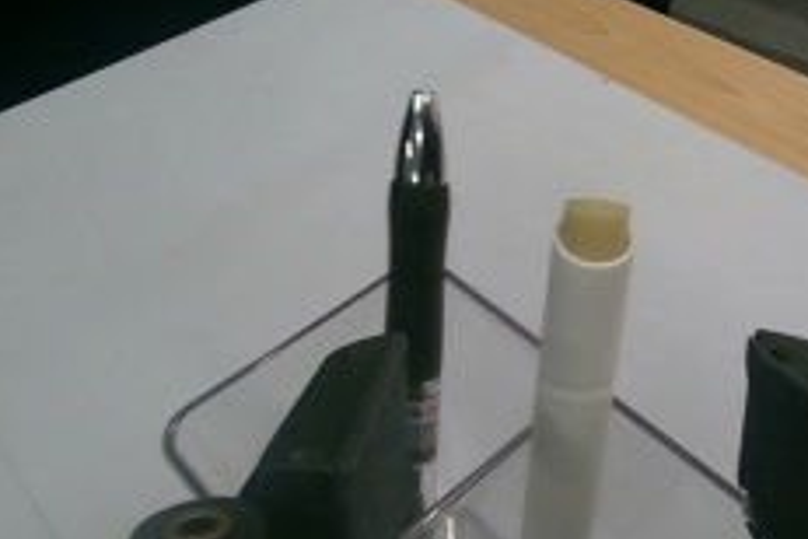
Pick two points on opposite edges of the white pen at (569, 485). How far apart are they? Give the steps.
Real span ~ 1.3 cm
Edges: (525, 481), (601, 489)
Span in pixels = sqrt((601 - 525)**2 + (489 - 481)**2) = 76 px
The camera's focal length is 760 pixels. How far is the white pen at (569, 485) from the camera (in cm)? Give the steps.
Distance = focal length * real span / span in pixels = 760 * 1.3 / 76 = 13.0 cm
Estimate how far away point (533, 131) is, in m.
0.348
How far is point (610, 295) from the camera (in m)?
0.113
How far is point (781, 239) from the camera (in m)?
0.297
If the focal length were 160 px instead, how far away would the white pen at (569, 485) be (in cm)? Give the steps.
Distance = focal length * real span / span in pixels = 160 * 1.3 / 76 = 2.7 cm
